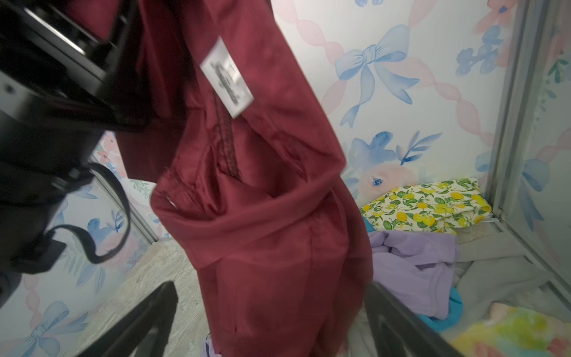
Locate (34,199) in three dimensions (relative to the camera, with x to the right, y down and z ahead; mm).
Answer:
(-140, 12, 118)

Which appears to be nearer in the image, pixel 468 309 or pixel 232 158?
pixel 232 158

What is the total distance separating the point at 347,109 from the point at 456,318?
0.411 meters

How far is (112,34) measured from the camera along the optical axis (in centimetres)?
10.3

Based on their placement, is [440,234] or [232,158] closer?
[232,158]

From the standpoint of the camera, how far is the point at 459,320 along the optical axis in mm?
298

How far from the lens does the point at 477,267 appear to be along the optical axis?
0.373m

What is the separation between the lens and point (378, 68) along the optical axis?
431 millimetres

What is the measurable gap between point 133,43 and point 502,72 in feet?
1.987

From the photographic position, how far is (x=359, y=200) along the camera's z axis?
1.976 feet

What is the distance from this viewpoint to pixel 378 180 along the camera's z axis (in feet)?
1.832

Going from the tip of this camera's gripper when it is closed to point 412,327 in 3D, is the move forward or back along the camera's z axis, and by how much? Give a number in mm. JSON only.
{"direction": "back", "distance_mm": 37}

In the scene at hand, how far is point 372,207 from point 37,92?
608mm

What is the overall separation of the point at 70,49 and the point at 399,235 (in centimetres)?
48.1

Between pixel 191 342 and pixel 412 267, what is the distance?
1.634ft

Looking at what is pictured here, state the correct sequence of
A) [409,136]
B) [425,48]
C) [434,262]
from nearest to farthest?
[434,262]
[425,48]
[409,136]

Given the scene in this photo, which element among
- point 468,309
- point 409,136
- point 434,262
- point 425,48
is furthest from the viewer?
point 409,136

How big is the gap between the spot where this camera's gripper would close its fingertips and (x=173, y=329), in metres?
0.576

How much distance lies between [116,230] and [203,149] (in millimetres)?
906

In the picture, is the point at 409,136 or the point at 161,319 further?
the point at 409,136

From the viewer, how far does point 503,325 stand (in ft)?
0.992

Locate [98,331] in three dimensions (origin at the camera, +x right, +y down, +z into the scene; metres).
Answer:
(-0.507, 0.424, 0.587)

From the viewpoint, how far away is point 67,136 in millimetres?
113

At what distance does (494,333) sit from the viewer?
1.002 ft

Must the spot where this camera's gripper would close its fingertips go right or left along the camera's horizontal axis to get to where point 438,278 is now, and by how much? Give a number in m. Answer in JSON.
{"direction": "right", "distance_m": 0.288}

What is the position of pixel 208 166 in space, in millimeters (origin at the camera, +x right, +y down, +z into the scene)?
(-41, -7, 133)

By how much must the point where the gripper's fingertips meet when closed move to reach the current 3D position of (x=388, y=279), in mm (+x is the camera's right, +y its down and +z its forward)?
(202, 110, 244)
